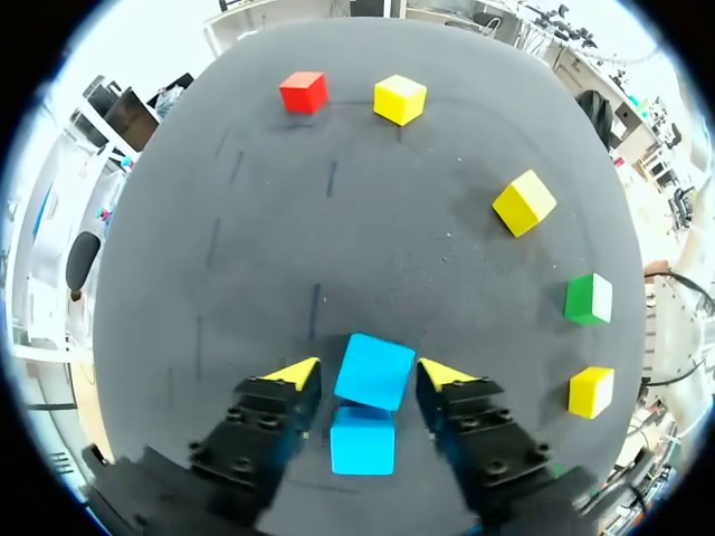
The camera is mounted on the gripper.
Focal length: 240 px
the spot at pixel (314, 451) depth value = 0.111 m.
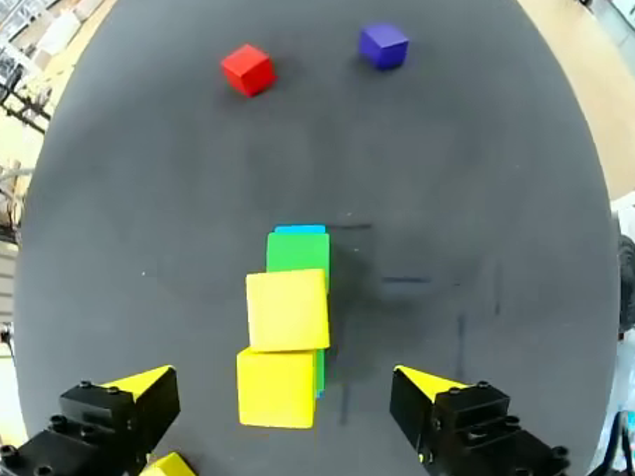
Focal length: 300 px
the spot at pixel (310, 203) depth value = 0.210 m.
